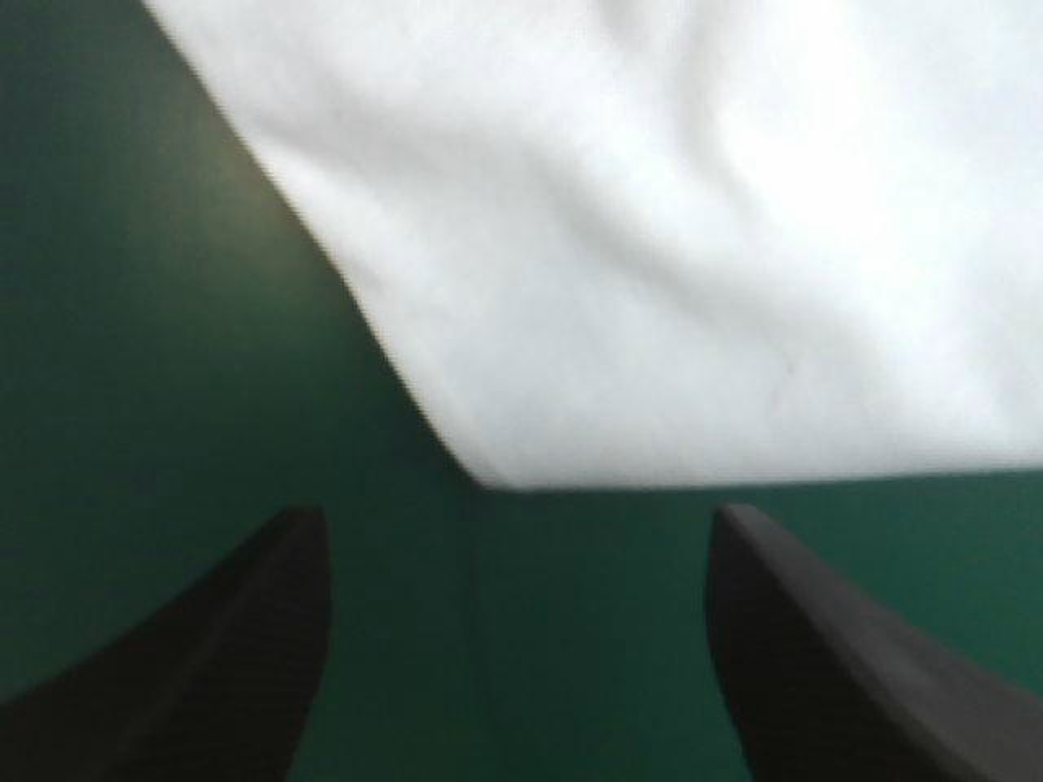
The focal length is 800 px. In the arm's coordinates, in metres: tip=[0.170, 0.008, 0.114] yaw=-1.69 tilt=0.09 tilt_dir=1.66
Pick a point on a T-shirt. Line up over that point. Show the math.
T-shirt: pixel (654, 245)
Where the gripper would land: (538, 448)
Error right in the picture: about 0.020 m
Error up in the picture: about 0.040 m
Picture right, in the arm's axes = (cos(yaw), sin(yaw)) = (cos(-1.69), sin(-1.69)) = (-0.119, -0.993)
Picture up, in the arm's axes = (-sin(yaw), cos(yaw)) = (0.993, -0.119)
Move = error right * picture right + error up * picture up = 0.020 * (-0.119, -0.993) + 0.040 * (0.993, -0.119) = (0.037, -0.025) m
Goal = tip + move = (0.170, 0.008) + (0.037, -0.025) = (0.207, -0.017) m
Distance to move = sqrt(0.037^2 + (-0.025)^2) = 0.045 m
Lined up already (within 0.02 m)? 0.045 >= 0.02, so no
